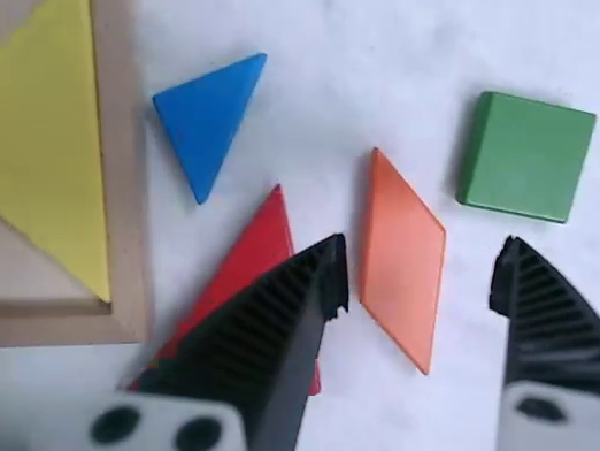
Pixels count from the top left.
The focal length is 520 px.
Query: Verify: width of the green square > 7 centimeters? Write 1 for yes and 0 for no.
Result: 0
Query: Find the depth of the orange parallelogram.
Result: 16.2 centimeters
